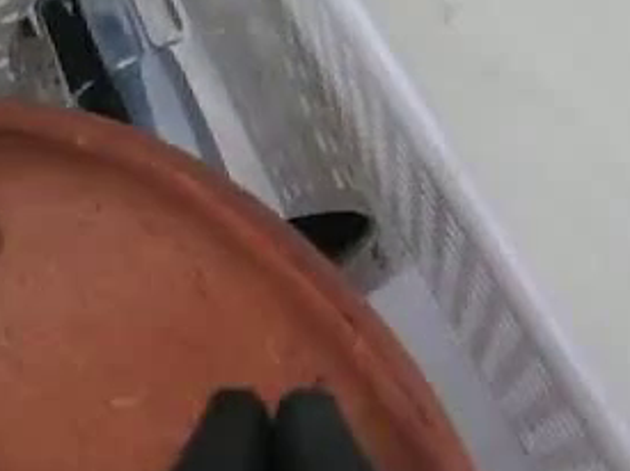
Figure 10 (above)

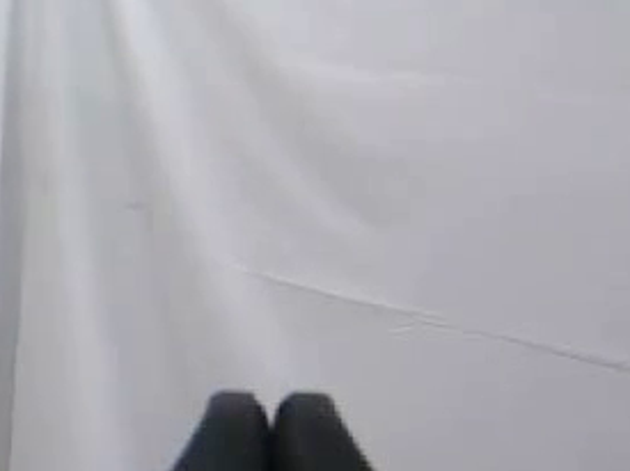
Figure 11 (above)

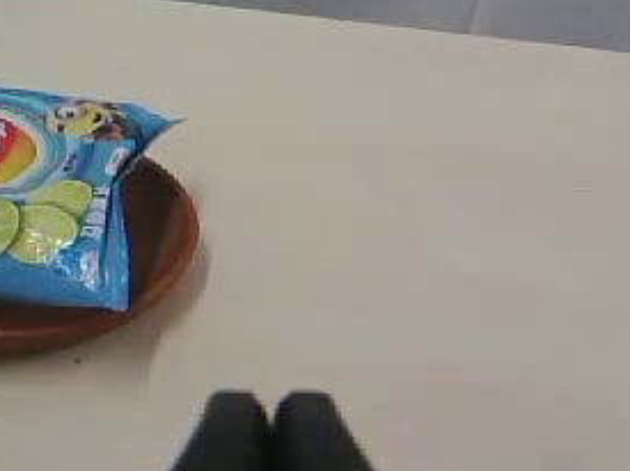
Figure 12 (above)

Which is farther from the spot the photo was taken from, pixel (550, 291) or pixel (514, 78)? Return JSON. {"estimate": "pixel (514, 78)"}
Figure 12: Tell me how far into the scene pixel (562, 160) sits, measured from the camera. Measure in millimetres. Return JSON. {"estimate_mm": 565}
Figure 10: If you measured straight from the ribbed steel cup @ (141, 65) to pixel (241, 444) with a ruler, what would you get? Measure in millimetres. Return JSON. {"estimate_mm": 152}
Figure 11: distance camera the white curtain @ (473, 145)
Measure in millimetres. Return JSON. {"estimate_mm": 1178}
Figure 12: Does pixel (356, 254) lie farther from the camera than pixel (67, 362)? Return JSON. {"estimate": true}
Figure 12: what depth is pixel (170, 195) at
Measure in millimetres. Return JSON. {"estimate_mm": 455}
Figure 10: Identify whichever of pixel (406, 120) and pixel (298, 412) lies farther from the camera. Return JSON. {"estimate": "pixel (406, 120)"}
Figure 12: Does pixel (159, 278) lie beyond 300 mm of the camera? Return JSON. {"estimate": true}
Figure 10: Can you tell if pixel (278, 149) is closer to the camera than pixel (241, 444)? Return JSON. {"estimate": false}
